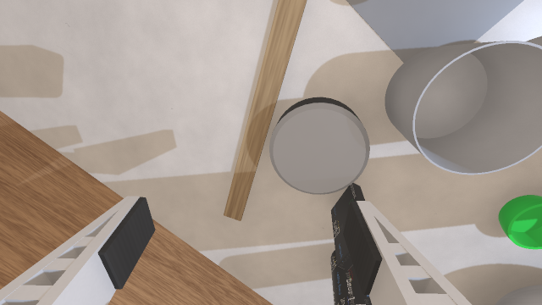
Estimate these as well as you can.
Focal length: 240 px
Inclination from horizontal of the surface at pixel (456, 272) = 0°
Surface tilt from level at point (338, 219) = 90°
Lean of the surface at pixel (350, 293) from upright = 0°
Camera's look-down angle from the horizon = 66°
